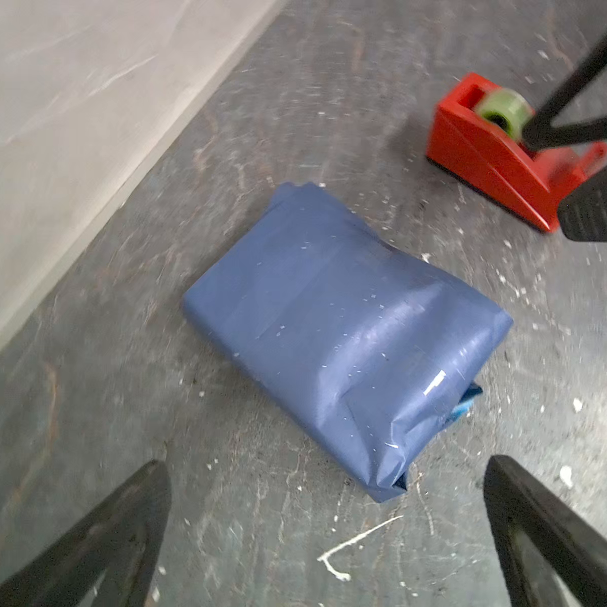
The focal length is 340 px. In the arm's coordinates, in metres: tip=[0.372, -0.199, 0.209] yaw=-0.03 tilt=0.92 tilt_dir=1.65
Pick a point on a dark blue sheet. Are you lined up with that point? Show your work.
Dark blue sheet: pixel (366, 338)
Spot straight below the gripper: (355, 472)
Error right in the picture ~ 0.011 m
Error up in the picture ~ 0.077 m
Picture right, in the arm's axes = (cos(yaw), sin(yaw)) = (cos(-0.03), sin(-0.03)) = (1.000, -0.030)
Picture up, in the arm's axes = (-sin(yaw), cos(yaw)) = (0.030, 1.000)
Move = error right * picture right + error up * picture up = 0.011 * (1.000, -0.030) + 0.077 * (0.030, 1.000) = (0.013, 0.077) m
Goal = tip + move = (0.372, -0.199) + (0.013, 0.077) = (0.385, -0.122) m
Distance to move = sqrt(0.013**2 + 0.077**2) = 0.078 m
Lined up (within 0.02 m)? 0.078 >= 0.02, so no
